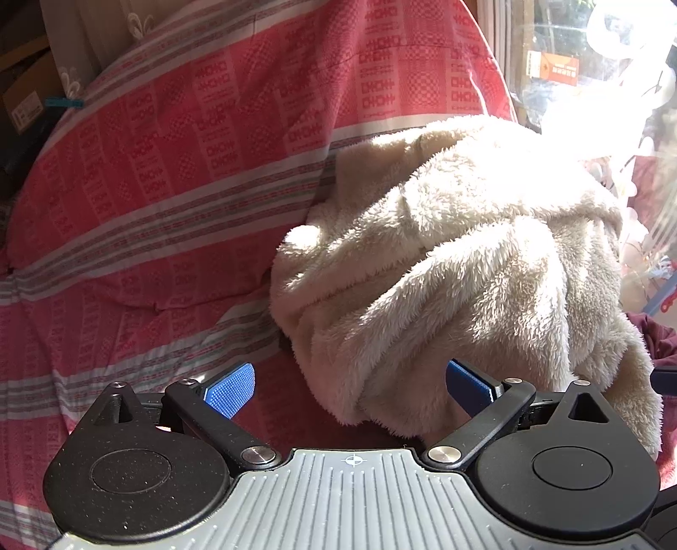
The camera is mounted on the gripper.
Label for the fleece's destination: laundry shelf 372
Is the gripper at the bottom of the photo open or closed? It is open
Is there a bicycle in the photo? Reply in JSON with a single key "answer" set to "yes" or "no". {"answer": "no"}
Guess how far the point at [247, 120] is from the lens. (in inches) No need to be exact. 13 inches.
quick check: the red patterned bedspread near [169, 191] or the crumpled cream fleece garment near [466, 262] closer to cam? The crumpled cream fleece garment.
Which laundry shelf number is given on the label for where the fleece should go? The label gives laundry shelf 372.
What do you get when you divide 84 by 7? Dividing 84 by 7 gives 12.
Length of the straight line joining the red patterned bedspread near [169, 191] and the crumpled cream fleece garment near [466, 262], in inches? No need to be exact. 16 inches.
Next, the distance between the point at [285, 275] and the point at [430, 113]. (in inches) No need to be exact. 10 inches.
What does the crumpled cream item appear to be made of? It seems to be made of soft, fluffy fleece fabric.
